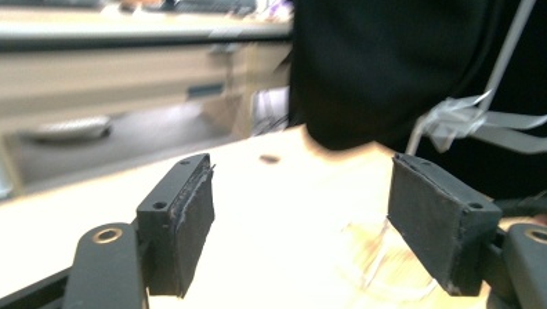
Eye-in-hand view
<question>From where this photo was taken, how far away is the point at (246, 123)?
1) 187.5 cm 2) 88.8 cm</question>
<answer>1</answer>
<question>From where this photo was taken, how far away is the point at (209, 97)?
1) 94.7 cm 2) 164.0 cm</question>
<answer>2</answer>
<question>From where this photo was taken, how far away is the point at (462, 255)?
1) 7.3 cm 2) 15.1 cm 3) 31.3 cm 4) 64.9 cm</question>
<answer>1</answer>
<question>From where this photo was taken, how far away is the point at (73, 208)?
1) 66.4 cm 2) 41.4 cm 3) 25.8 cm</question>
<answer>2</answer>
